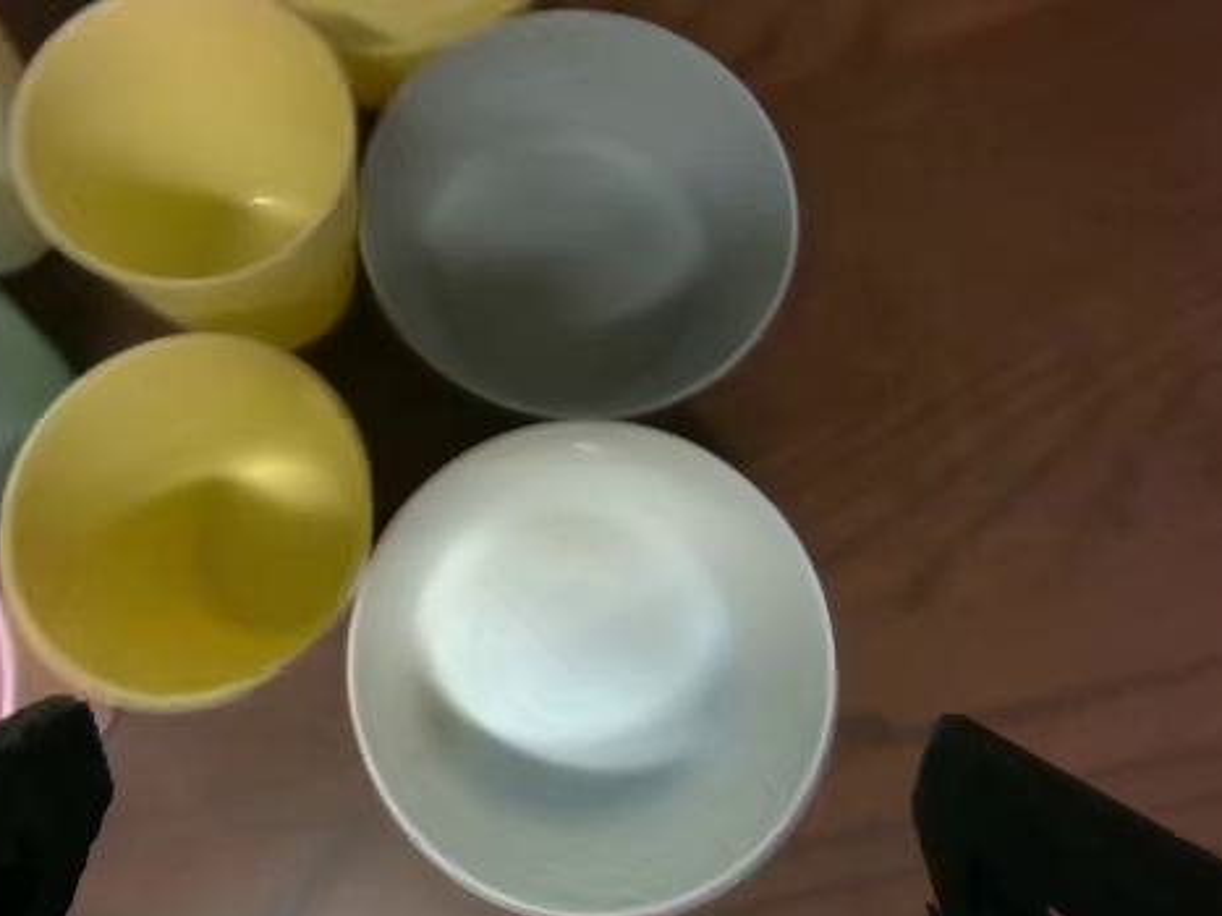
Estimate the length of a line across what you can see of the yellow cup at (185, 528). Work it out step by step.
True span ~ 7.7 cm
Opposite edges: (185, 336), (185, 707)
Apparent span = 707 - 336 = 371 px
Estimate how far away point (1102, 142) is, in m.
0.290
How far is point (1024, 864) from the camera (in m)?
0.074
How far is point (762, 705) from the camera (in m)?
0.231
